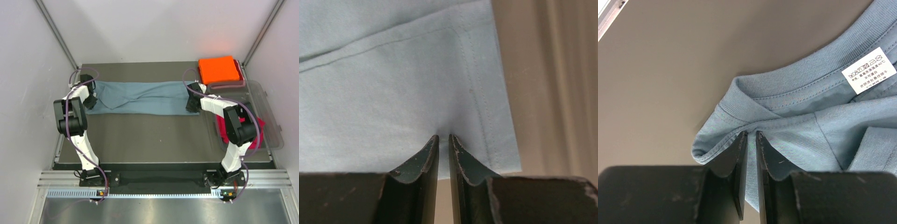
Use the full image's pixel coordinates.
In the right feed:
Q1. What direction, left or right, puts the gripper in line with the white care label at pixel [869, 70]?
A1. Easy: right.

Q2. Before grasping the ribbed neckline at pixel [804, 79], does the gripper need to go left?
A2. no

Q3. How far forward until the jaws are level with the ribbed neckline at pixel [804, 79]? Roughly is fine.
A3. Looks like 0.02 metres.

